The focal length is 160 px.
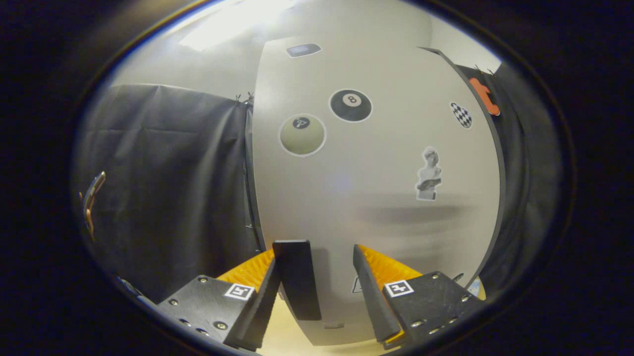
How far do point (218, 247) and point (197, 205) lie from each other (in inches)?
11.99

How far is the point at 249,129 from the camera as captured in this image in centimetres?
97.9

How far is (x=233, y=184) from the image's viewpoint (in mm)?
890

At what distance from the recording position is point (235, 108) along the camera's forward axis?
3.004 ft

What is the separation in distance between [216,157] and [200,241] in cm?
55.4

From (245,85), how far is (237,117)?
0.369 meters

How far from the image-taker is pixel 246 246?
0.873 meters

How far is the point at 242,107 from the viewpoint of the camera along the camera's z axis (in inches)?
38.11

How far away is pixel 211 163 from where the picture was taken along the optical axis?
0.774 m

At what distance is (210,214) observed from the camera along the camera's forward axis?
73.6cm

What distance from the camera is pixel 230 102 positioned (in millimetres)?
876

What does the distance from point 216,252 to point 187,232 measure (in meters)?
0.229

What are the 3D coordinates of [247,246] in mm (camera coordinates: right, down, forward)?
(-460, 452, 879)

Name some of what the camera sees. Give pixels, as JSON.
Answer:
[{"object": "little checkered sticker", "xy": [461, 114]}, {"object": "cabinet door", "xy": [376, 188]}, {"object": "dark handle", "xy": [297, 279]}, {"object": "dark cloth wall", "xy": [168, 198]}, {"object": "light wood desk", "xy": [287, 336]}, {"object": "pale ball sticker", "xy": [302, 134]}]

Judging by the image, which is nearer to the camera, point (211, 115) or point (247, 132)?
point (211, 115)

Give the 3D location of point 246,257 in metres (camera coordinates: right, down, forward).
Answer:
(-0.469, 0.531, 0.856)

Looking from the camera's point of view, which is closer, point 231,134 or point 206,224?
point 206,224
